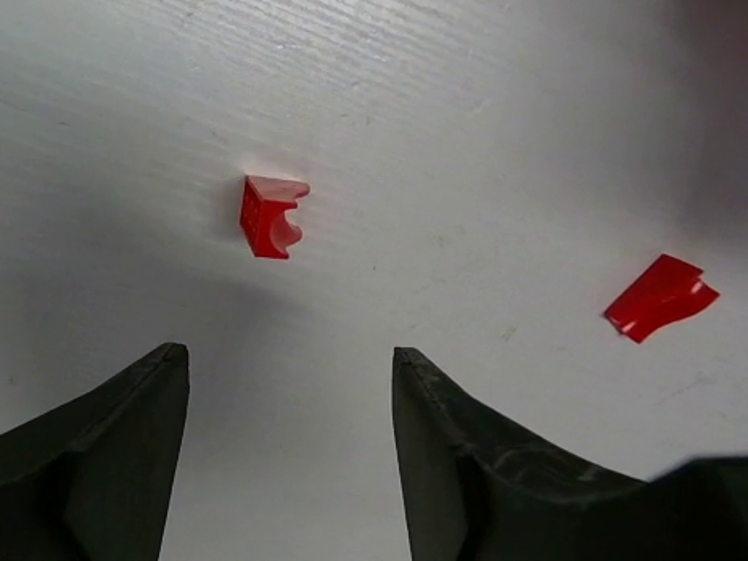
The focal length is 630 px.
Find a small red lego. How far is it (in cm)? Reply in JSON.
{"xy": [669, 291], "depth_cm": 23.0}
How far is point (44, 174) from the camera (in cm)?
17.8
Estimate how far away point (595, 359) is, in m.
0.25
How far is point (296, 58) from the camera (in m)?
0.18
